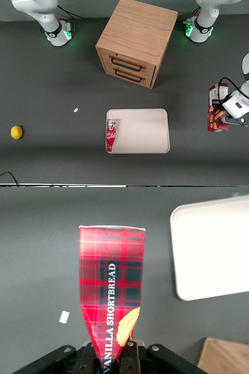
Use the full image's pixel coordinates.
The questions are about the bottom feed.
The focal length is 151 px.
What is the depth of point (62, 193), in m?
0.394
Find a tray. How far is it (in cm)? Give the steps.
Location: (210, 246)
Opposite edges: (208, 201), (217, 296)
Apparent span = √((217 - 208)² + (296 - 201)²) = 95 px
True span ≈ 27.2 cm
Distance = focal length · true span / apparent span = 151 · 27.2 / 95 = 43.2 cm
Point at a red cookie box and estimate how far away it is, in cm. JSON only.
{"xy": [112, 277], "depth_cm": 9.8}
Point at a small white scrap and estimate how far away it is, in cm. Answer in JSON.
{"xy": [63, 317], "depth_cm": 45.3}
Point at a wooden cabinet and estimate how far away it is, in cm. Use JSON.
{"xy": [224, 356], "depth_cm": 39.1}
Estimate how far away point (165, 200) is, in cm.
40.6
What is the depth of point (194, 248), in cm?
42.8
